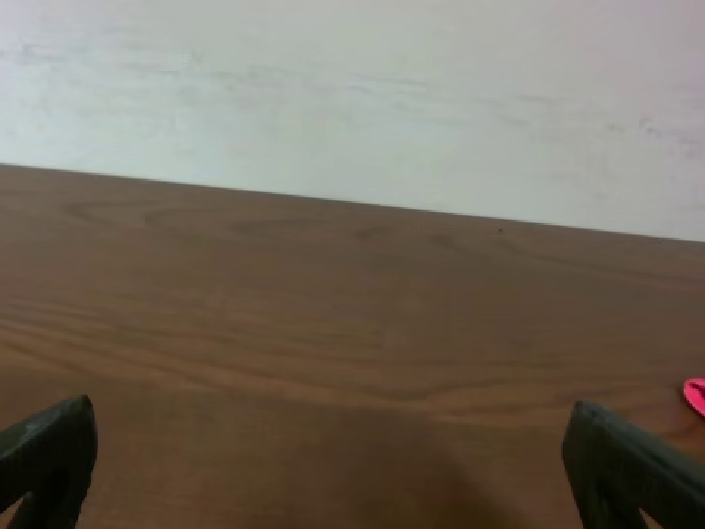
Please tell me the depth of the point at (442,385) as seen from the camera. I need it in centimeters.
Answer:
About 35.1 centimeters
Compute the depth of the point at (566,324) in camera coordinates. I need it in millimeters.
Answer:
About 436 millimeters
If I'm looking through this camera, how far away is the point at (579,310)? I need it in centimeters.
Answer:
About 45.8 centimeters
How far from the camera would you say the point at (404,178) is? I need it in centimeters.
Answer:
About 59.3 centimeters
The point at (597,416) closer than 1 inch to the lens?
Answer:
No
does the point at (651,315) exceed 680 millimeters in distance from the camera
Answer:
No
